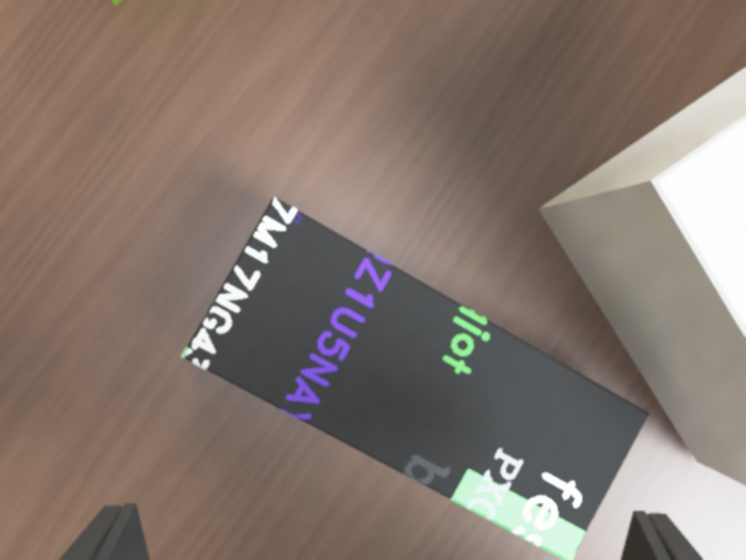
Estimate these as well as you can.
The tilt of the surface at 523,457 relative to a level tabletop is 0°.
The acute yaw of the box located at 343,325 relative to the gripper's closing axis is 29°.
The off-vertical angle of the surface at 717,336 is 0°.
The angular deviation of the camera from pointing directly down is 7°.
